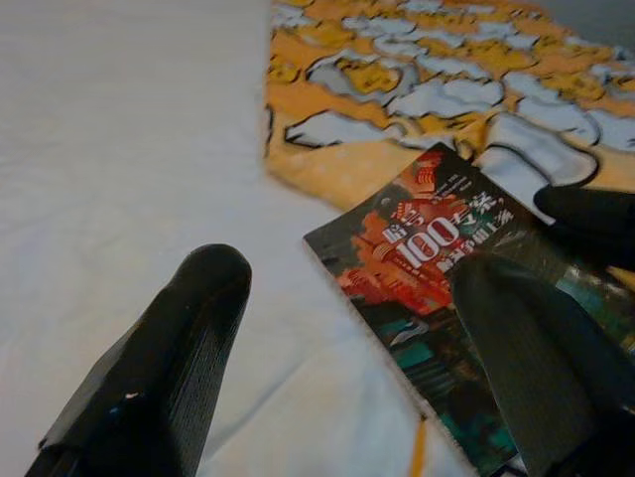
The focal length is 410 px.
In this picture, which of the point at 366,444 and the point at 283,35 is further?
the point at 283,35

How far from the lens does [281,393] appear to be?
0.242 meters

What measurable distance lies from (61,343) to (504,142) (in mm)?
378

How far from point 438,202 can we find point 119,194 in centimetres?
27.4

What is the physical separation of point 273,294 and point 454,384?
13.4 centimetres

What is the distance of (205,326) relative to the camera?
72mm

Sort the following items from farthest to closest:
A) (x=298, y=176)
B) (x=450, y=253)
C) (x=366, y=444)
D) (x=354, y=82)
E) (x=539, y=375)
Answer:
(x=354, y=82) → (x=298, y=176) → (x=450, y=253) → (x=366, y=444) → (x=539, y=375)

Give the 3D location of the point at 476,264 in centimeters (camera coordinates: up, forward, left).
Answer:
(-0.6, 9.8, -3.8)

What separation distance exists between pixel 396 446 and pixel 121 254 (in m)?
0.234

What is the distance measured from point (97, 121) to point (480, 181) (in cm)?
40.4

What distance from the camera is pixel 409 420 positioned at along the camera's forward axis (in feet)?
0.775

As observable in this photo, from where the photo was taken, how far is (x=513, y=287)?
81 mm

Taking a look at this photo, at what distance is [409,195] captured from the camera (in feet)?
1.086

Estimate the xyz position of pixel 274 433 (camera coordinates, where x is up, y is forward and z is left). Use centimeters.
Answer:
(-10.9, 22.7, 2.7)

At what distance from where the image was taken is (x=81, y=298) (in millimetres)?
274

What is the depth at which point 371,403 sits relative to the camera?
0.241 meters

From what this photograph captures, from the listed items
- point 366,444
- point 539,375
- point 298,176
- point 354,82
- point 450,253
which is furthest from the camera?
point 354,82

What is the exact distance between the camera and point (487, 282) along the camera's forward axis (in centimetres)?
9.0

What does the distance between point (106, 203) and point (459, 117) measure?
42.5 cm

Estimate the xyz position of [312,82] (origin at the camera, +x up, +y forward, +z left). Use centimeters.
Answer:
(21.3, 54.9, 1.3)

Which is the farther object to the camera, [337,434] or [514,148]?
[514,148]

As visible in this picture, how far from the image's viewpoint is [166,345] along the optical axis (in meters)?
0.063

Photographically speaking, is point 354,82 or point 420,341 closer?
point 420,341
